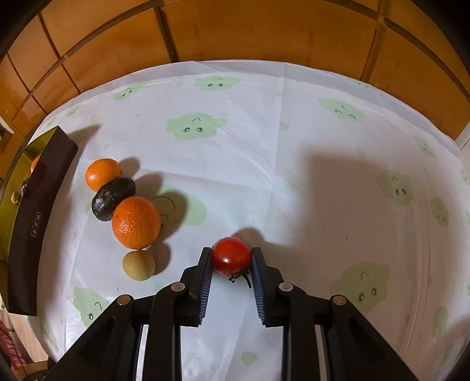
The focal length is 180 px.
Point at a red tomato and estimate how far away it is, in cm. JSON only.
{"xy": [231, 253], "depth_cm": 10.8}
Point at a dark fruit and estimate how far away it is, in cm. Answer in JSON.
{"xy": [121, 187], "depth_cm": 12.3}
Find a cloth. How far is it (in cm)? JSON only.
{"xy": [310, 164], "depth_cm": 15.2}
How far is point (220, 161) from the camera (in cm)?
16.0
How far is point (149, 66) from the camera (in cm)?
29.0
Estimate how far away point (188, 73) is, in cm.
23.7
